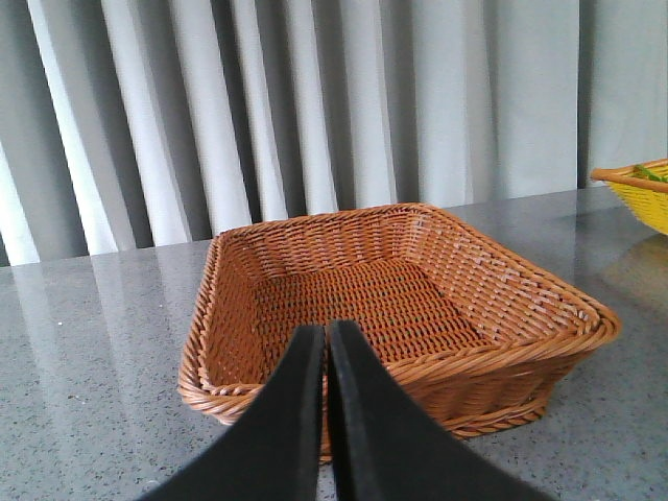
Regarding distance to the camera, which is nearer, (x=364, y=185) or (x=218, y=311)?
(x=218, y=311)

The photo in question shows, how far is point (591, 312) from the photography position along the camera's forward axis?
0.289 metres

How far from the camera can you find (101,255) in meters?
0.732

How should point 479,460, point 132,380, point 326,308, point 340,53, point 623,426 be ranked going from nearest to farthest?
point 479,460, point 623,426, point 132,380, point 326,308, point 340,53

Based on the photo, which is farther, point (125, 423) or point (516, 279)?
point (516, 279)

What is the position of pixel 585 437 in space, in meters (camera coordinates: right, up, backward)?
(0.139, -0.117, -0.287)

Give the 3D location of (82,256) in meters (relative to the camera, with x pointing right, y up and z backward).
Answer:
(-0.359, -0.041, -0.736)

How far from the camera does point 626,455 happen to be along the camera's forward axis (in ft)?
0.891

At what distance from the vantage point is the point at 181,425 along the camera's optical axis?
1.102 ft

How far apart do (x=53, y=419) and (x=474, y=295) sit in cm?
32.1

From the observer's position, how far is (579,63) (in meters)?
0.767

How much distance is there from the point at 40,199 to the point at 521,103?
70.9cm

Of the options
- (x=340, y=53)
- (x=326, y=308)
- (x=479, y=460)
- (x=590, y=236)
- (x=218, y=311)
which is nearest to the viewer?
(x=479, y=460)

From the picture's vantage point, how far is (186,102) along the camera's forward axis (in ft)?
2.439

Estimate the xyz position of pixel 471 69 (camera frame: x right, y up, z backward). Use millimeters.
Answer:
(195, 225, -733)

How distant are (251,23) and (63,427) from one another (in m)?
0.536

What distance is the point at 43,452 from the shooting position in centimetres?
32.4

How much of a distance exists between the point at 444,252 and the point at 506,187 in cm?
38.3

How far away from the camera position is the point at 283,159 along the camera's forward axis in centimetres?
75.9

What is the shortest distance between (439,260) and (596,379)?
0.587ft

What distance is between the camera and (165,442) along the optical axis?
0.321 metres

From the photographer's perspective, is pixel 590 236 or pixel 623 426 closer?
pixel 623 426

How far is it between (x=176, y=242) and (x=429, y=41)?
46.6 centimetres
